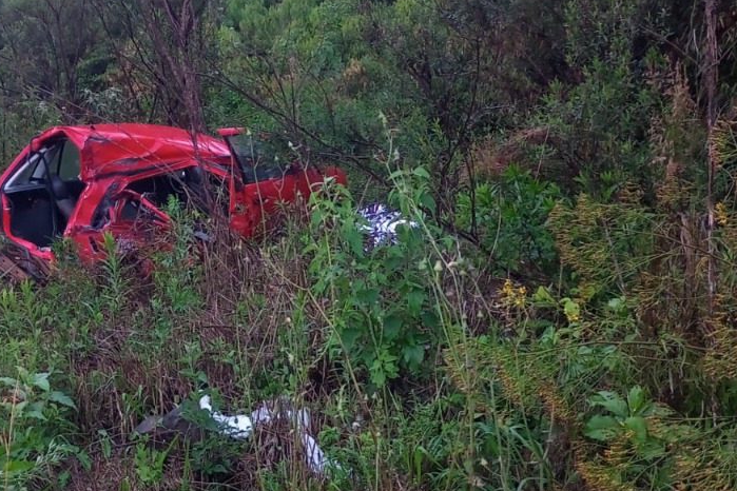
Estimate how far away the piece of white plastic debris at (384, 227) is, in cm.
451.2
